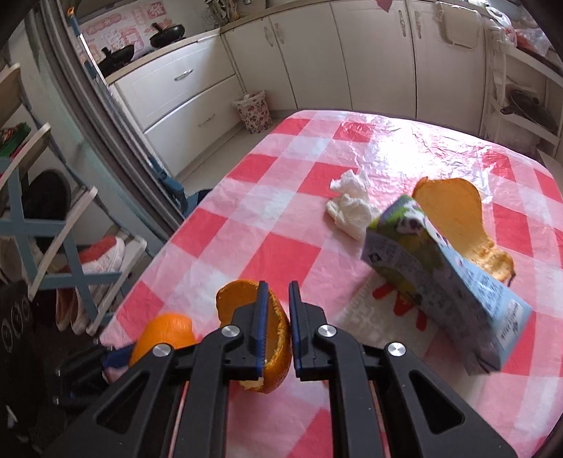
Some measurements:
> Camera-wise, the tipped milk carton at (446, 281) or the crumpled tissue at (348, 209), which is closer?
tipped milk carton
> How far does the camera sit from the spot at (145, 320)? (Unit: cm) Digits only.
18
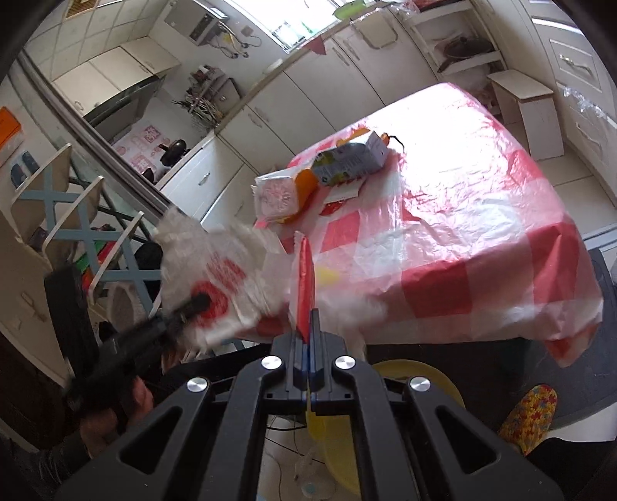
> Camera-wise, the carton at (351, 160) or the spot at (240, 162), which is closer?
carton at (351, 160)
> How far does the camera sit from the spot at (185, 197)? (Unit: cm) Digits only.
131
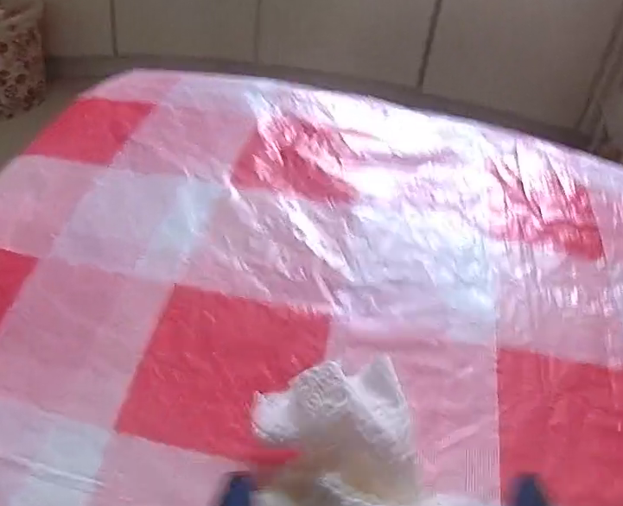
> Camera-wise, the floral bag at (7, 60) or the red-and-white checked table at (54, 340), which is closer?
red-and-white checked table
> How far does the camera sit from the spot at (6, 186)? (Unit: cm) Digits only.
21
